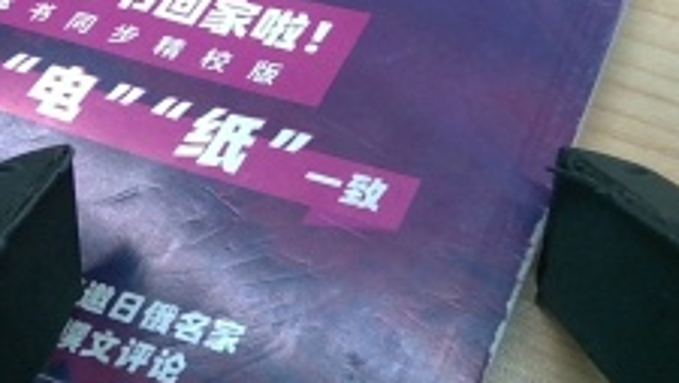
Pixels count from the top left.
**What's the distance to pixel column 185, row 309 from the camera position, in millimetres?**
Somewhere near 98 mm.

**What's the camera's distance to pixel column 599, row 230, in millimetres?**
Roughly 82 mm.

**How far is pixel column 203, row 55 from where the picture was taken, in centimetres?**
About 11.9 cm from the camera.

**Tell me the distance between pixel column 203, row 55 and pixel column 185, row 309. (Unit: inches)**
Roughly 1.9 in.

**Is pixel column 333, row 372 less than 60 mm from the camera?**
no

